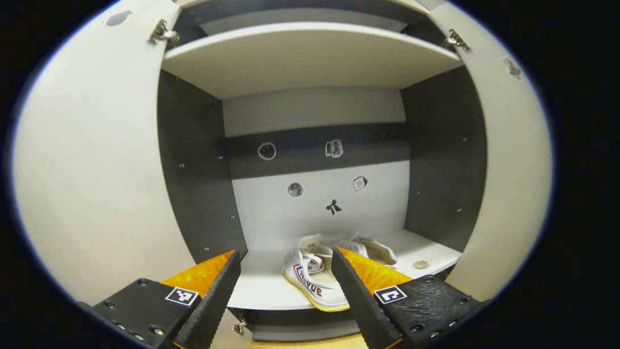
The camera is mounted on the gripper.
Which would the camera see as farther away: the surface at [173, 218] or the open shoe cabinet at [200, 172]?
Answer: Farther: the open shoe cabinet at [200, 172]
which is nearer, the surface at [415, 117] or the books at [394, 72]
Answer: I'd need a view that shows the books, and this one doesn't.
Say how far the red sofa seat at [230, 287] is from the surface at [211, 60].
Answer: I don't see a red sofa seat.
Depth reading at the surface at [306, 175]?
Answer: It's about 45.5 centimeters away.
